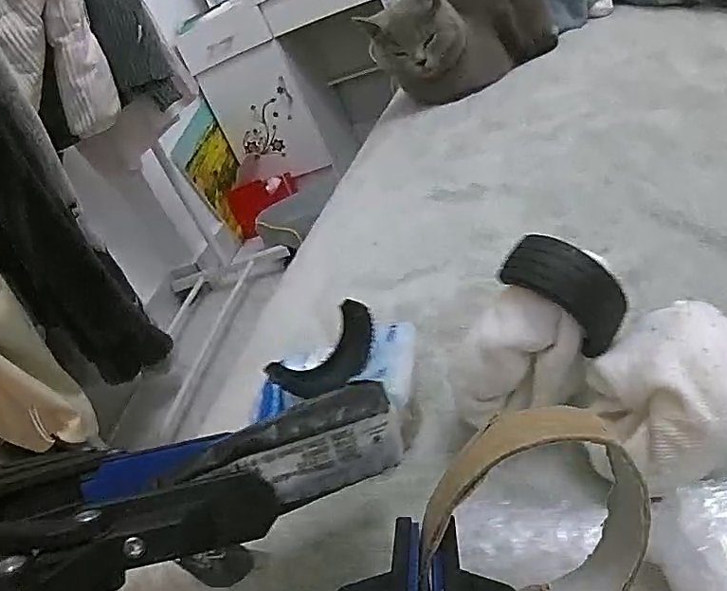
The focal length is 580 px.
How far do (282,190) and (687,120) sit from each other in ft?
4.790

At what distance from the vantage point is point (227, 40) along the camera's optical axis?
5.218 ft

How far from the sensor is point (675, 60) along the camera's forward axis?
0.546 metres

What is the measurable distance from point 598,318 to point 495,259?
6.29 inches

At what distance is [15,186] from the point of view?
2.090 ft

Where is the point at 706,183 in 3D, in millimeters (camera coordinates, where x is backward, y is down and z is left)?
(-323, -79, -216)

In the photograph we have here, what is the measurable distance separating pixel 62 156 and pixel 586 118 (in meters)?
1.158

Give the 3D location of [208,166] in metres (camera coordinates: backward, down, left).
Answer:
(-1.686, -0.394, 0.469)

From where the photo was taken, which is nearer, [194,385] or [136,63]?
[136,63]

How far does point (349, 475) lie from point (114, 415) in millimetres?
1123

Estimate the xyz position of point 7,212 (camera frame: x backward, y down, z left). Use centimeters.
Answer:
(-64.7, -12.1, 46.0)

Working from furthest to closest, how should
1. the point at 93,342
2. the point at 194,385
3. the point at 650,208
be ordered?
the point at 194,385 > the point at 93,342 > the point at 650,208

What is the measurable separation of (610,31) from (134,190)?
117.3cm

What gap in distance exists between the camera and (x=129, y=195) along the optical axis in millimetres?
1432

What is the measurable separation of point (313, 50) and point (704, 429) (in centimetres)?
185.0

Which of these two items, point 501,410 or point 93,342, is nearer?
point 501,410

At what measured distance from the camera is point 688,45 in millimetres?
580

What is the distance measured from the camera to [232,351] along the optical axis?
1.291 metres

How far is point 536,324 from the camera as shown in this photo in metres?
0.187

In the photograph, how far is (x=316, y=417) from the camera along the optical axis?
0.146 m

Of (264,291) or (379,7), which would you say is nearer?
(264,291)

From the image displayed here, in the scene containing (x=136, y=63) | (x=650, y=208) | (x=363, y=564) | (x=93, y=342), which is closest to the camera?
(x=363, y=564)

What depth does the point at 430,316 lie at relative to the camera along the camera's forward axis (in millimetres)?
317
